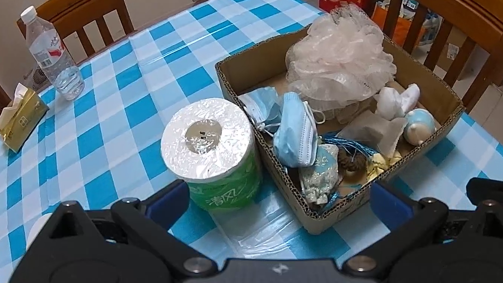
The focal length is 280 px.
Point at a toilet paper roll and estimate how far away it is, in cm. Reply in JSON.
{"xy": [207, 142], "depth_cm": 27.4}
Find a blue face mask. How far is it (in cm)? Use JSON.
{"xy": [296, 137], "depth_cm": 30.1}
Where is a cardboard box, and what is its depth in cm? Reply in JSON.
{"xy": [257, 66], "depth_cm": 42.1}
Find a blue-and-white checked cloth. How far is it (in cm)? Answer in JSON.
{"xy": [92, 151], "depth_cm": 39.7}
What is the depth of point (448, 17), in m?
0.603
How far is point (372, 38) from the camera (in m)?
0.328
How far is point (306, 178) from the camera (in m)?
0.299
